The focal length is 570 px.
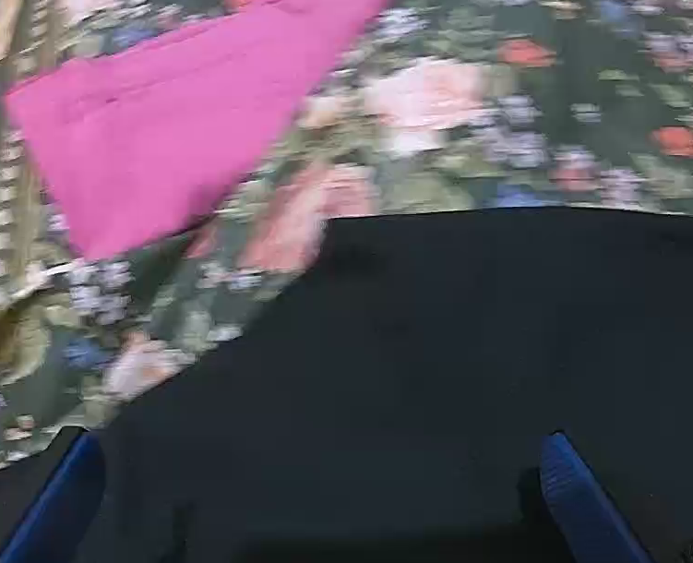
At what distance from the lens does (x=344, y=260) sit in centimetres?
19.4

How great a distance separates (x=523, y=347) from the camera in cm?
16.1

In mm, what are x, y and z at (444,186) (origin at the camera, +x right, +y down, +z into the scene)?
(39, -37, 219)

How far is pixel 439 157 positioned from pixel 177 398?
5.46 inches

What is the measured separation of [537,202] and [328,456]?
13.0 cm

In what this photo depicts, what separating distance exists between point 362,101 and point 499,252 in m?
0.11

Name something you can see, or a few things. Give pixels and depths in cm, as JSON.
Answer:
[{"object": "folded pink garment", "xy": [181, 117], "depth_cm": 33.1}]

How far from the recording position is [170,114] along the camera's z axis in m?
0.33

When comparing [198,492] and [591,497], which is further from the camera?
[198,492]

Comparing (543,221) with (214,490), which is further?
(543,221)

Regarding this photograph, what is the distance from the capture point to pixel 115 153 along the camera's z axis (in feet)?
1.05

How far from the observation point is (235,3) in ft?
1.35

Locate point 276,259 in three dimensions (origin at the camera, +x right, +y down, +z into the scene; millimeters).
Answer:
(-29, -9, 232)

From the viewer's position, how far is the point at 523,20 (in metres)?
0.25

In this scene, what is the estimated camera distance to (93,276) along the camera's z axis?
0.901 feet

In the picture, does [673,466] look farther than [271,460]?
No

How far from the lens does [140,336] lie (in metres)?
0.25

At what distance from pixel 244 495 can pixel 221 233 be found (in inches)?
5.77
